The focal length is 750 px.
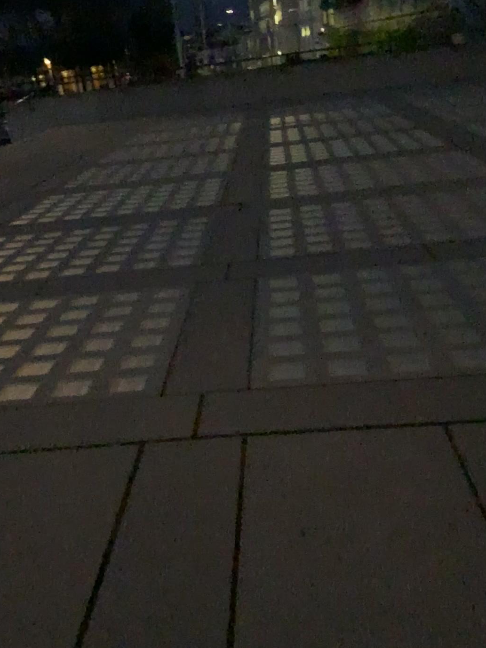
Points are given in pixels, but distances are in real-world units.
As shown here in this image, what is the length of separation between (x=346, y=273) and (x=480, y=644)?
298cm

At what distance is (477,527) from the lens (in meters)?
2.24

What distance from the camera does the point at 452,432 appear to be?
275 centimetres

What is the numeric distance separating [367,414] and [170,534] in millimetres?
981

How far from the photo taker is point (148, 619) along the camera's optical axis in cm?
200

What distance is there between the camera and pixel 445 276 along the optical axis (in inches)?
173

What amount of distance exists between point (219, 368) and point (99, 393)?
57cm

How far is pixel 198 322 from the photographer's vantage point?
4.09 metres

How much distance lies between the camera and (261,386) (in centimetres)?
328

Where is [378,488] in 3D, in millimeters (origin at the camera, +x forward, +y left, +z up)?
(2472, -439, -534)

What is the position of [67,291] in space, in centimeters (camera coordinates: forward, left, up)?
(488, 115, 22)

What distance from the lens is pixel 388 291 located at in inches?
168

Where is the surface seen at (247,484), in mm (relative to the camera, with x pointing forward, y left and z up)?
(2571, -16, -549)

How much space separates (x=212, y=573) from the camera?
2.15m

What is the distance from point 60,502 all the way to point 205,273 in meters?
2.52

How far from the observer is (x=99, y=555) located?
7.48ft

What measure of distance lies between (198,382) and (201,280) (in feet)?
4.81
